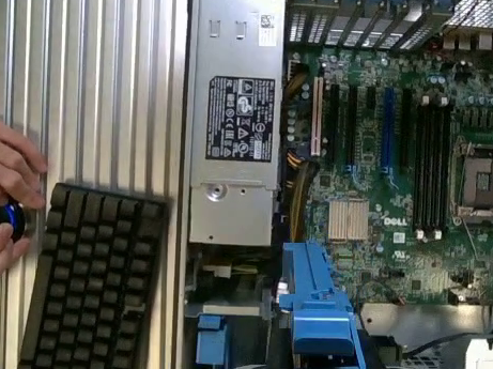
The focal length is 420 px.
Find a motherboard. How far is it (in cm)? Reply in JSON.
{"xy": [431, 209], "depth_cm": 48.1}
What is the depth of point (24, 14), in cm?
48.1
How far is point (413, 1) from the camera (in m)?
0.37
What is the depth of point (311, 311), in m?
0.12
